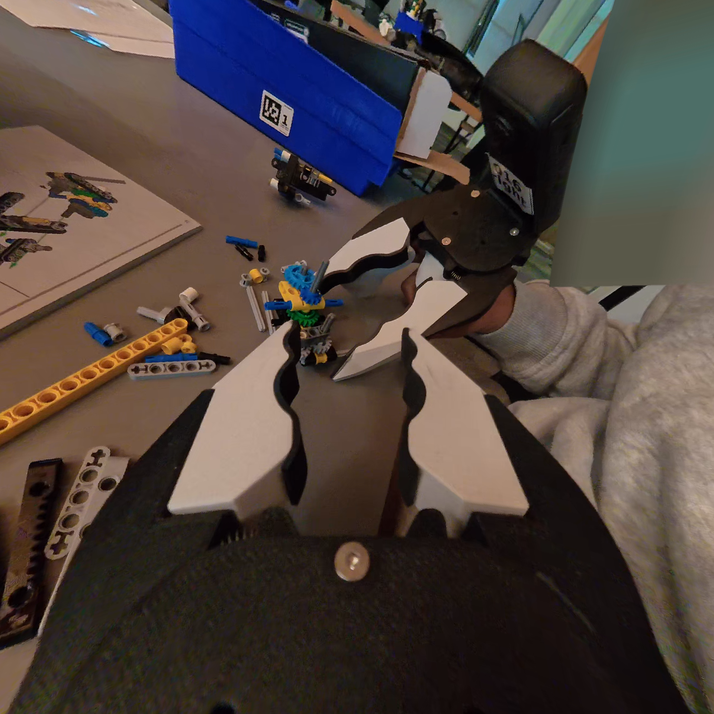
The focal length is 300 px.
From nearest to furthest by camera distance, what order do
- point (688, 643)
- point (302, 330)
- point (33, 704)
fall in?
point (33, 704) < point (688, 643) < point (302, 330)

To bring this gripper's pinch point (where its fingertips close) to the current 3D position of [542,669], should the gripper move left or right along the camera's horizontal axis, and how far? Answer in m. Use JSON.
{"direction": "right", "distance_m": 0.024}

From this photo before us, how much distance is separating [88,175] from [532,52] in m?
0.273

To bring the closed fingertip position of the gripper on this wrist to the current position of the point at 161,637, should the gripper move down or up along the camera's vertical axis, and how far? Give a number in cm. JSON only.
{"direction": "down", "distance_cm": 5.4}

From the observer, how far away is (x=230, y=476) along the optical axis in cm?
6.8

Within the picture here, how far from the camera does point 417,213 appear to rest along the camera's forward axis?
0.215 m

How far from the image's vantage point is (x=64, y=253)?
167mm

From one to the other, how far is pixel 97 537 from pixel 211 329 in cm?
14.5

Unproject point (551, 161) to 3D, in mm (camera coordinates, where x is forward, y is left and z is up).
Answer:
(143, -93, 94)

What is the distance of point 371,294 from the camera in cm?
28.5

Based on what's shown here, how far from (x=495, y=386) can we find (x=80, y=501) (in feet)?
1.020

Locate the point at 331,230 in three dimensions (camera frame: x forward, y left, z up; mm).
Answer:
(321, 27, 136)

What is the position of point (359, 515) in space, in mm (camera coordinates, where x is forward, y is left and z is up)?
(161, -1, -85)

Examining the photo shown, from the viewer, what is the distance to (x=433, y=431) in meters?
0.080

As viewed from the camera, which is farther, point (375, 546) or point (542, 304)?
point (542, 304)

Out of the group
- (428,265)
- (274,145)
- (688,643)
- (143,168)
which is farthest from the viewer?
(274,145)

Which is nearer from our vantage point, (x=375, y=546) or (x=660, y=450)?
(x=375, y=546)

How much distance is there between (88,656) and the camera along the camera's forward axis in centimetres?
4.3

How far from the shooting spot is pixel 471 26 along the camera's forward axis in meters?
4.738

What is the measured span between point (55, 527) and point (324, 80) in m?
0.422

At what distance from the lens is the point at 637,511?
13.1cm

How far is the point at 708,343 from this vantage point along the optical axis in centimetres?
14.9

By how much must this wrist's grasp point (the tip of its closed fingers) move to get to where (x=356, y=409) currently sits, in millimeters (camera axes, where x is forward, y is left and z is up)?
(47, 0, -50)

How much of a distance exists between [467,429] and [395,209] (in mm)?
188

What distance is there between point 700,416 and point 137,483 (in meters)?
0.200

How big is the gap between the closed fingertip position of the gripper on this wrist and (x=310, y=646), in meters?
0.124

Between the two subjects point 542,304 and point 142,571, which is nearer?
point 142,571
